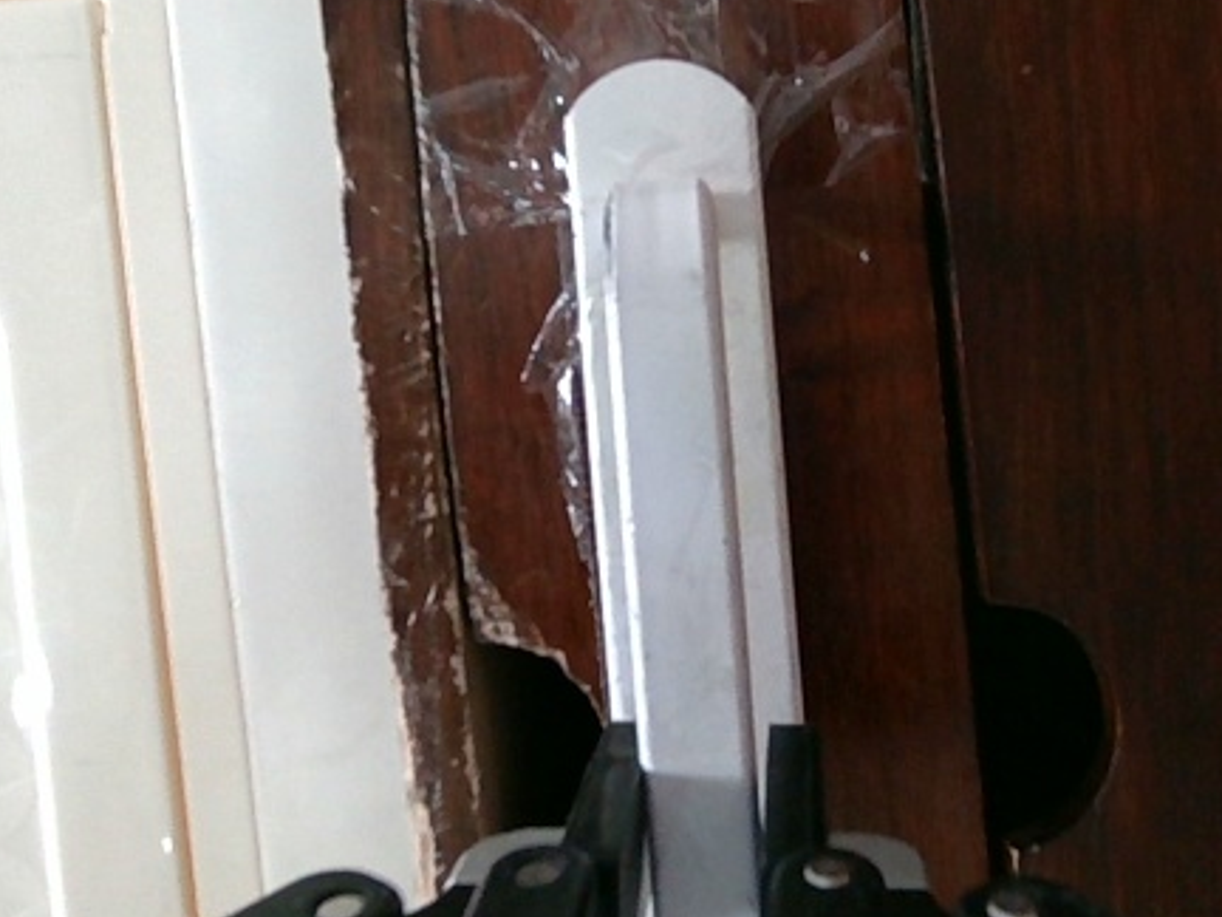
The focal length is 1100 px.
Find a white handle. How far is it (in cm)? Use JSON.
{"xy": [680, 474], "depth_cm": 14.3}
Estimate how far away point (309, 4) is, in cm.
18.3
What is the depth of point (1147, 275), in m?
0.178
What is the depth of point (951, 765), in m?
0.178
